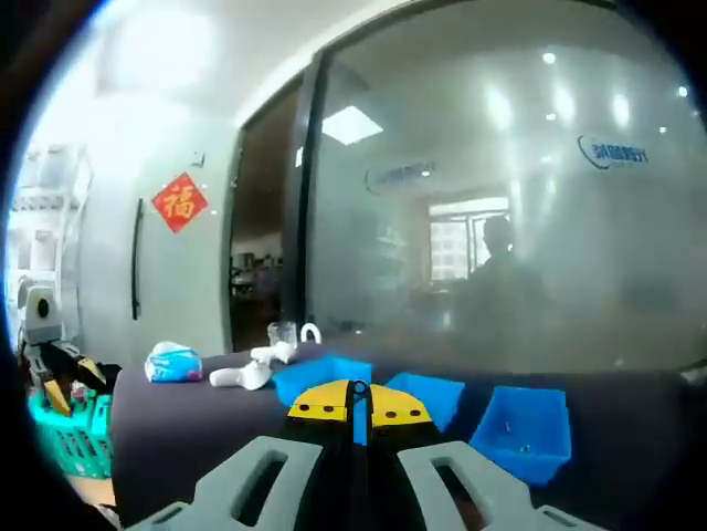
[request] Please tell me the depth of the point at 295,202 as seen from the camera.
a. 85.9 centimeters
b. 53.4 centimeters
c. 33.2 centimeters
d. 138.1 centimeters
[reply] a. 85.9 centimeters
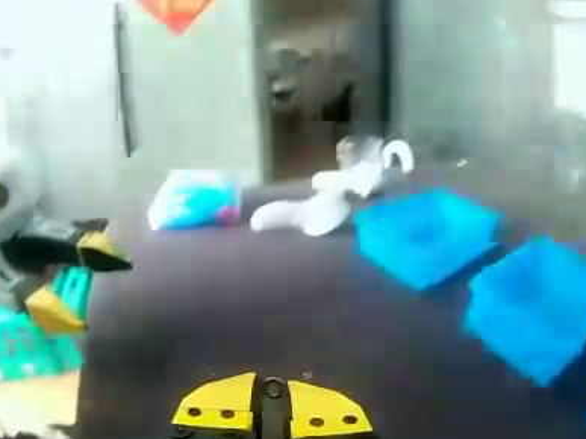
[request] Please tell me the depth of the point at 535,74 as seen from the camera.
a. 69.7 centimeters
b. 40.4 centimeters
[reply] b. 40.4 centimeters
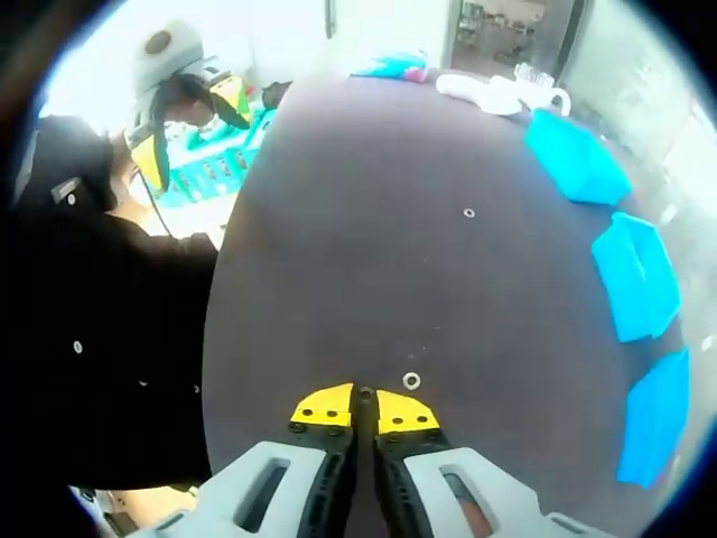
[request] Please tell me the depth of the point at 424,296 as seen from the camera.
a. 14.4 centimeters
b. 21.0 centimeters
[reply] a. 14.4 centimeters
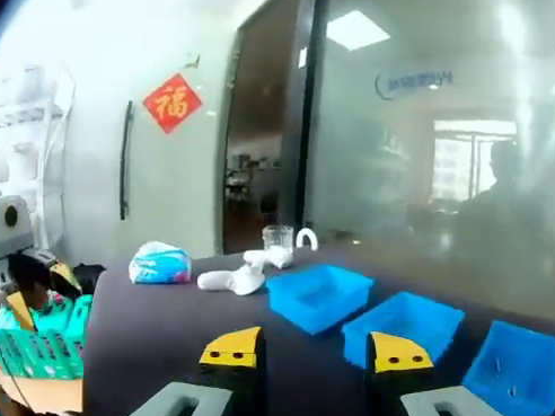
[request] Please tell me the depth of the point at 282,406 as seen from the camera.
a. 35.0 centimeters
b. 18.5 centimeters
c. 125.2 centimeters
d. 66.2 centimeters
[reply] b. 18.5 centimeters
